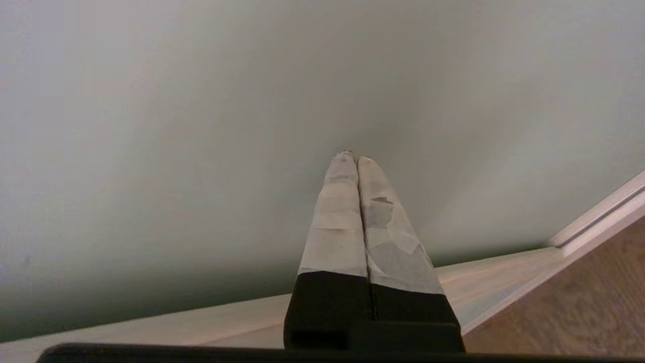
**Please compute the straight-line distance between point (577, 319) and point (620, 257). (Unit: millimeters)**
157 mm

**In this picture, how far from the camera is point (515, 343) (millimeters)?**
760 mm

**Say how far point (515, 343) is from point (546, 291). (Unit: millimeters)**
146 mm

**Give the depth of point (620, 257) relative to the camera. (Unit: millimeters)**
654 mm

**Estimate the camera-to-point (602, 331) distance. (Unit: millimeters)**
656 mm

